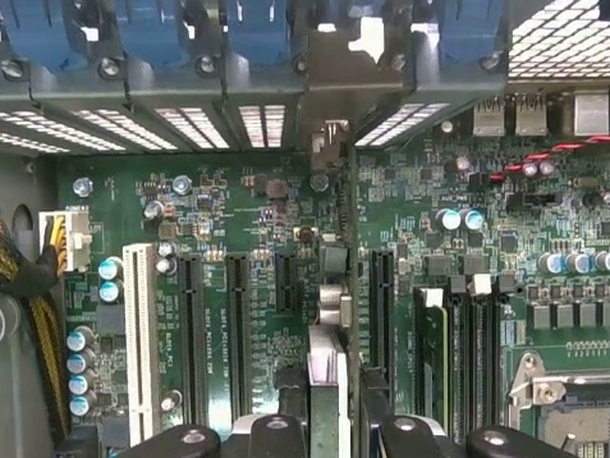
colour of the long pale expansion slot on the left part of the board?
Off-white

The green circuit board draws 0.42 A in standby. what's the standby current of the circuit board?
0.42 A

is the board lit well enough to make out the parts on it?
Yes, the board is well lit and its slots and components are easy to make out.

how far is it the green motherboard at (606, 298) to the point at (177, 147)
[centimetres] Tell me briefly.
My estimate is 19.7 cm.

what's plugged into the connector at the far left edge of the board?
A bundle of yellow and black wires

